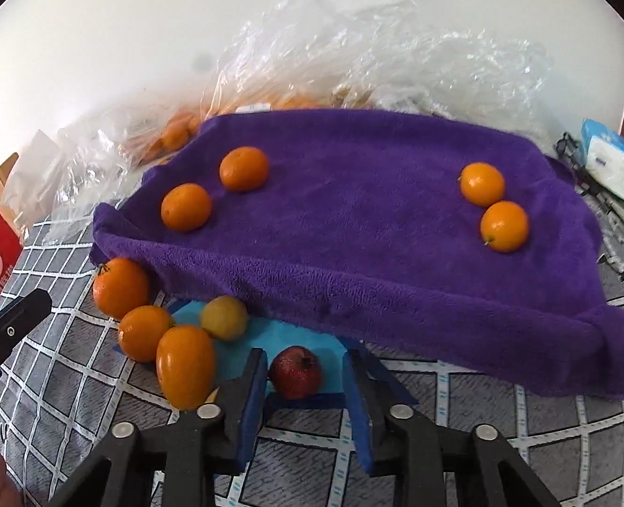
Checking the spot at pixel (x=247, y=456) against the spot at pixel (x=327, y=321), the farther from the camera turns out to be the spot at pixel (x=327, y=321).
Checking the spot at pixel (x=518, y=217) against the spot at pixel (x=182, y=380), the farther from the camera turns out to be the spot at pixel (x=518, y=217).
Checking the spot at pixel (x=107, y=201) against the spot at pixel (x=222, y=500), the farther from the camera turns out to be the spot at pixel (x=107, y=201).
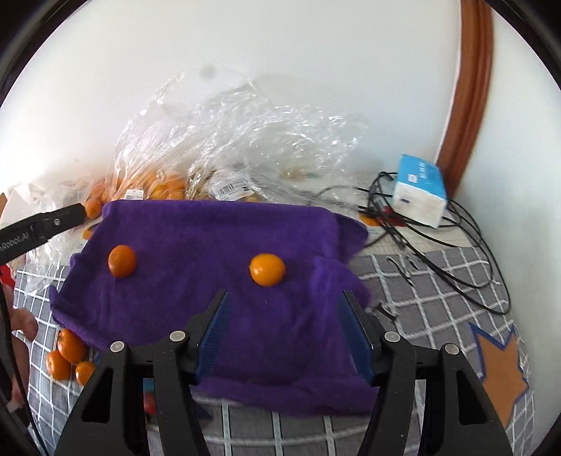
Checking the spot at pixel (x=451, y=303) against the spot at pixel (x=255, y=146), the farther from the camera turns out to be the spot at pixel (x=255, y=146).
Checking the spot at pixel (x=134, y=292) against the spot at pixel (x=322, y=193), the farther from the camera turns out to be the spot at pixel (x=322, y=193).
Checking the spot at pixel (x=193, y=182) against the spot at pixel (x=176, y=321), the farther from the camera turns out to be the spot at pixel (x=193, y=182).
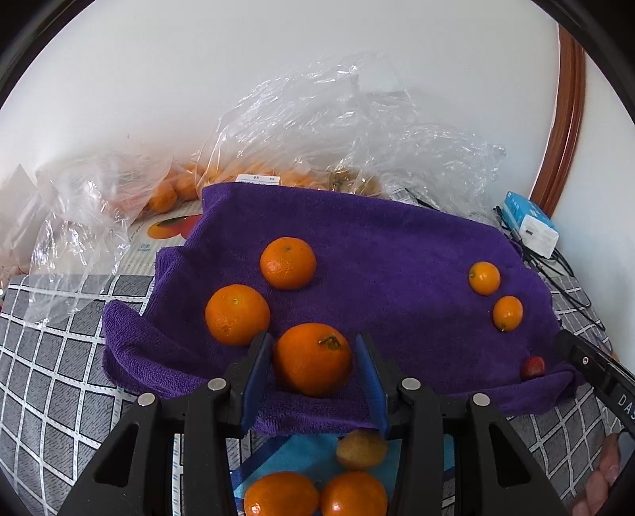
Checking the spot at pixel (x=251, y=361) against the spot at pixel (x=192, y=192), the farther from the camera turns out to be the spot at pixel (x=192, y=192).
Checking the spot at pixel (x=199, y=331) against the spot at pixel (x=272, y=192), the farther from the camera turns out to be the spot at pixel (x=272, y=192).
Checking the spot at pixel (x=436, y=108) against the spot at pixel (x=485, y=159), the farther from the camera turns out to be the spot at pixel (x=436, y=108).
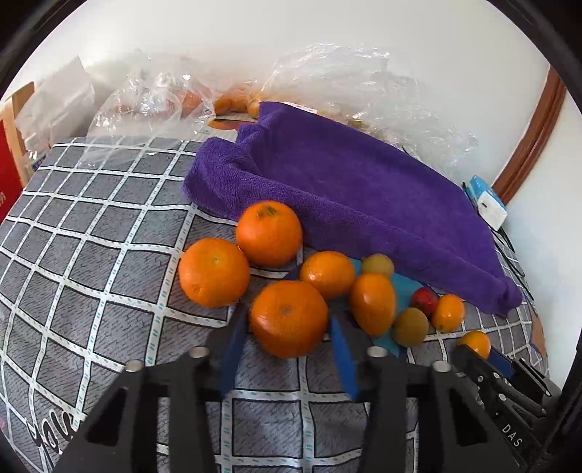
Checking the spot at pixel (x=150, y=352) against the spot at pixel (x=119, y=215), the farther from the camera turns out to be the spot at pixel (x=119, y=215).
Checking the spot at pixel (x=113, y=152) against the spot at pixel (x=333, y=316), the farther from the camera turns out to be the spot at pixel (x=113, y=152).
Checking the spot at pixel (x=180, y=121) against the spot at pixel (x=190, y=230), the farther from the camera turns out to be the spot at pixel (x=180, y=121).
